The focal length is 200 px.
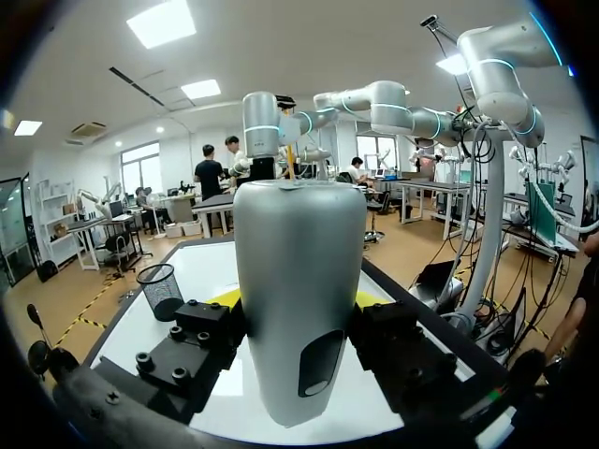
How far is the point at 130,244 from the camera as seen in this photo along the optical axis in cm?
241.5

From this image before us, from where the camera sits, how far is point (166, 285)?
29.5 cm

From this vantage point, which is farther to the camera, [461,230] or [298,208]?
[461,230]

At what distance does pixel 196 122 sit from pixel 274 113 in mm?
4661

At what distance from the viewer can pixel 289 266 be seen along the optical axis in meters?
0.07

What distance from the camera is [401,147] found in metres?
4.96

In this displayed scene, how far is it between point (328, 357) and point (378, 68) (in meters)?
3.53

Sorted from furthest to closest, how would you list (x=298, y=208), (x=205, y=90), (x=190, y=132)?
1. (x=190, y=132)
2. (x=205, y=90)
3. (x=298, y=208)

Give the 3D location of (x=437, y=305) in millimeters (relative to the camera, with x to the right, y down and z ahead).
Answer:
(605, 380, 644)

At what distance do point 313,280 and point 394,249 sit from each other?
254.7 centimetres

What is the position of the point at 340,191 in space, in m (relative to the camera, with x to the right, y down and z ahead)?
(0.015, -0.010, 0.071)

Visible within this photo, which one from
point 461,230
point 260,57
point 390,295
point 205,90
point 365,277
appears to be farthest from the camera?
point 205,90

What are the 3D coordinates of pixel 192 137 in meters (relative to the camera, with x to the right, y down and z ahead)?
(-2.966, -2.245, 4.612)

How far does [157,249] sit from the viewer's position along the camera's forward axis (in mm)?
2814

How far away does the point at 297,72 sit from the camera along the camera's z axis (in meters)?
2.56

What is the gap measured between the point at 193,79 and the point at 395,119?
305.9cm

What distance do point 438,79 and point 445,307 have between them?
3.65 m

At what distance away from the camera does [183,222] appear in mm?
3748

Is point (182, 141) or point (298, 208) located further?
point (182, 141)

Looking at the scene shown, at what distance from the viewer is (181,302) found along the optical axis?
329 mm

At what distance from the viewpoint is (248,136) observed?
0.49 metres

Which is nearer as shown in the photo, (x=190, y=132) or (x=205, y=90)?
(x=205, y=90)

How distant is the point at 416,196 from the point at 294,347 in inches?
240.22
